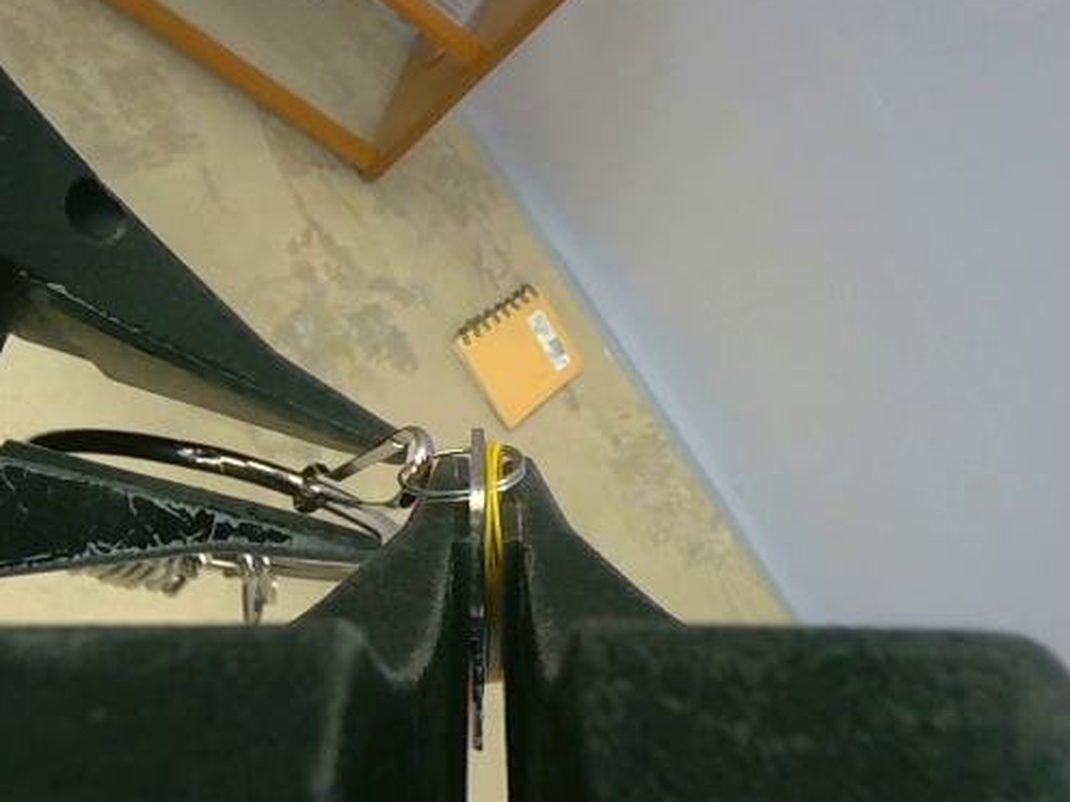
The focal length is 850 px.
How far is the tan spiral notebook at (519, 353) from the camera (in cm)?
67.4
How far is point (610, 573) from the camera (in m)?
0.092
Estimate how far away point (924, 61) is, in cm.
52.9
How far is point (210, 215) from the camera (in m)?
0.559
